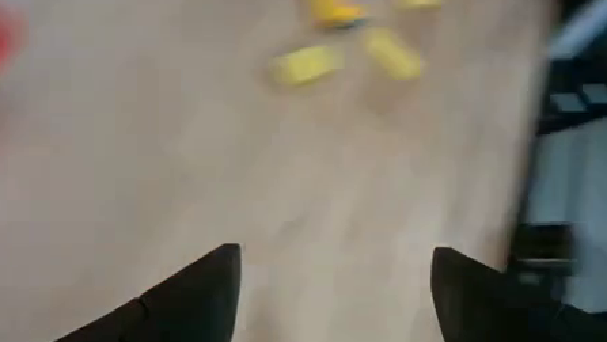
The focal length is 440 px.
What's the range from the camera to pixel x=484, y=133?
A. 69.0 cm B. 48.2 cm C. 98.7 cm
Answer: B
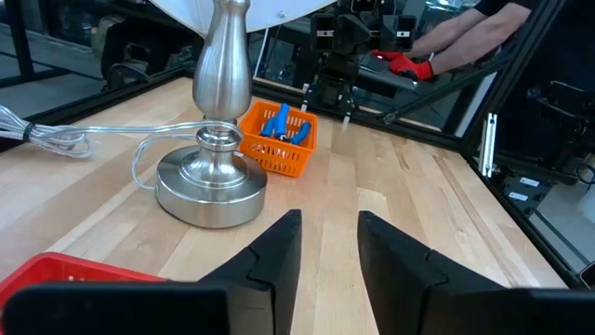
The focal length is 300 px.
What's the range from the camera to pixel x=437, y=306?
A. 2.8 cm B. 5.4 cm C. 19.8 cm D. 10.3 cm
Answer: B
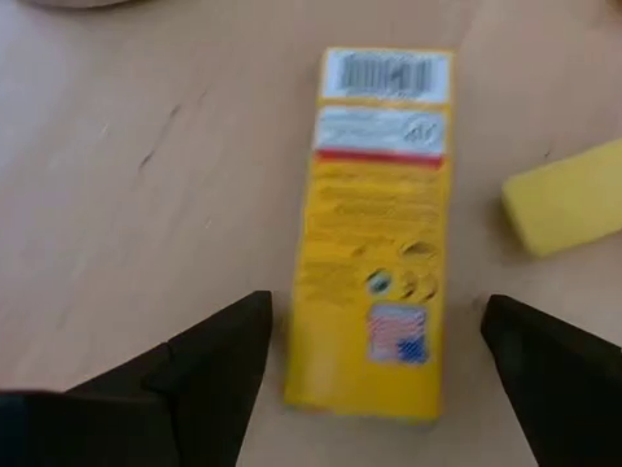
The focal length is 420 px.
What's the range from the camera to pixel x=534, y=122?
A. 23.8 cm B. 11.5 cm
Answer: B
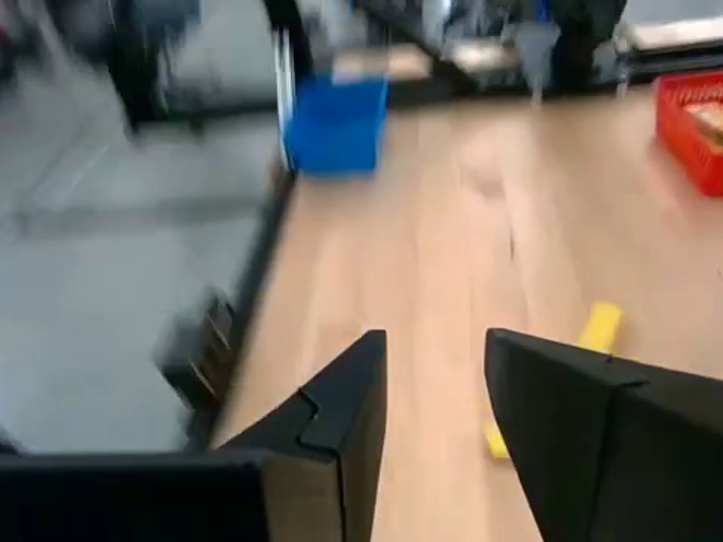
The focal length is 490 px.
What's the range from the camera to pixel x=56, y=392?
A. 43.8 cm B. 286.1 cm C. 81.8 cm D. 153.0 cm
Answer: D
